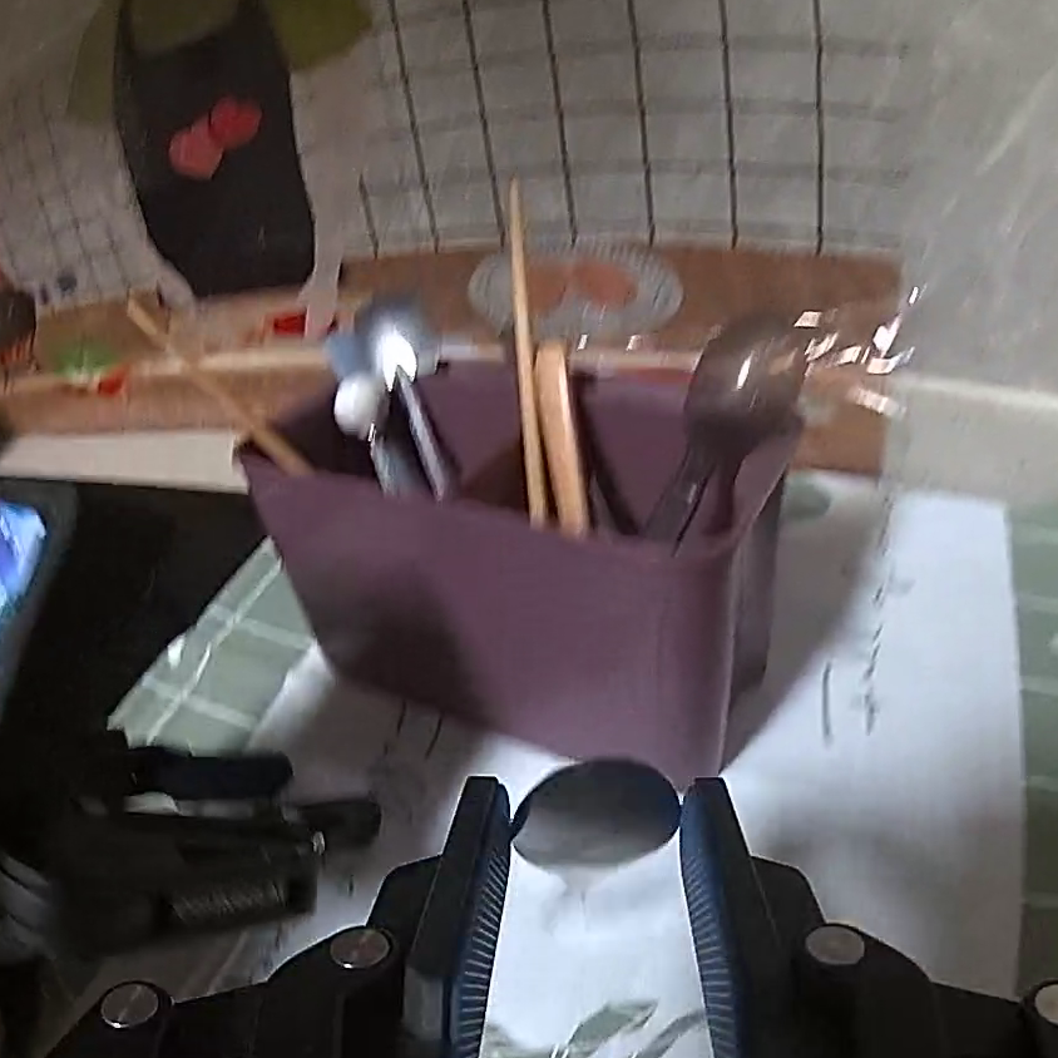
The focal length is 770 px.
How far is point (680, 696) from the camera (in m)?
0.227
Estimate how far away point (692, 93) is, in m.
0.291
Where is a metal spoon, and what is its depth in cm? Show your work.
Pixel: (594, 817)
Opposite edges: (596, 760), (599, 868)
Span in pixels = sqrt((599 - 596)^2 + (868 - 760)^2) = 108 px
Actual span: about 2.0 cm
Distance from the camera = focal length * actual span / span in pixels = 770 * 2.0 / 108 = 14.3 cm
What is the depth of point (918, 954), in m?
0.205
